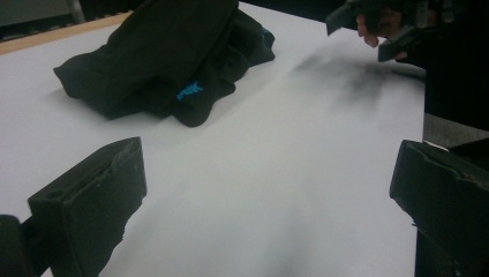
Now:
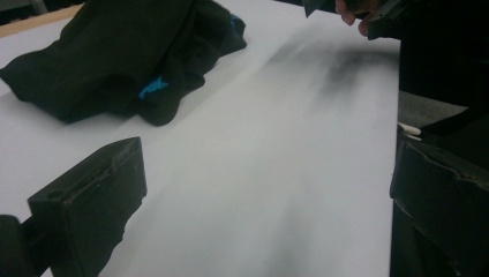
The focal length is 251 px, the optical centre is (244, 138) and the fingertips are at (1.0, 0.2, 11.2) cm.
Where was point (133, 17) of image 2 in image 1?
[175, 27]
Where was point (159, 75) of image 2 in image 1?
[195, 80]
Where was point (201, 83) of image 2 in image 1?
[232, 90]
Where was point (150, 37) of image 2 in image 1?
[191, 45]
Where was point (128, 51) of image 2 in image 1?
[170, 56]
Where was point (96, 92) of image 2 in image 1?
[139, 92]
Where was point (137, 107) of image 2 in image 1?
[173, 109]
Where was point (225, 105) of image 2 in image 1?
[254, 112]
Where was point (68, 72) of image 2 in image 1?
[115, 72]
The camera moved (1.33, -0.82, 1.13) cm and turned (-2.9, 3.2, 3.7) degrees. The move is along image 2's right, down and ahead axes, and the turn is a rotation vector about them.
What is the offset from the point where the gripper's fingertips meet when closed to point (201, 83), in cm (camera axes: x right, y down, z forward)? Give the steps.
Same point in image 1: (232, 90)
Lens distortion: small
Without the rotation = (232, 90) rotated by (2.9, -3.2, -3.7) degrees = (214, 78)
Disparity in x = 214 - 201 = 13 px
Pixels from centre = 214 - 244 = -30 px
Depth = (focal length * move right - pixels from centre * move ahead) / disparity = (251 * 1.33 - (-30) * 1.13) / 13 = (333.83 - (-33.9)) / 13 = 367.73 / 13 = 28.3 cm
Right of the camera = (x - centre x) * depth / focal length = (201 - 244) * 28.3 / 251 = -4.8 cm
Down from the camera = (y - centre y) * depth / focal length = (83 - 138) * 28.3 / 251 = -6.2 cm
Offset = (right, down, depth) - fingertips = (-4.8, -6.2, 28.3) - (1.0, 0.2, 11.2) = (-5.8, -6.4, 17.1) cm
Between the fingers? no
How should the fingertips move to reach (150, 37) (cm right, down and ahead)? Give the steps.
Same point in image 1: (191, 45)
Lens distortion: small
Without the rotation = (191, 45) rotated by (2.9, -3.2, -3.7) degrees = (168, 33)
Disparity in x = 168 - 150 = 18 px
Pixels from centre = 168 - 244 = -76 px
Depth = (focal length * move right - pixels from centre * move ahead) / disparity = (251 * 1.33 - (-76) * 1.13) / 18 = (333.83 - (-85.88)) / 18 = 419.71 / 18 = 23.3 cm
Right of the camera = (x - centre x) * depth / focal length = (150 - 244) * 23.3 / 251 = -8.7 cm
Down from the camera = (y - centre y) * depth / focal length = (37 - 138) * 23.3 / 251 = -9.4 cm
Offset = (right, down, depth) - fingertips = (-8.7, -9.4, 23.3) - (1.0, 0.2, 11.2) = (-9.7, -9.6, 12.1) cm
Between the fingers? no
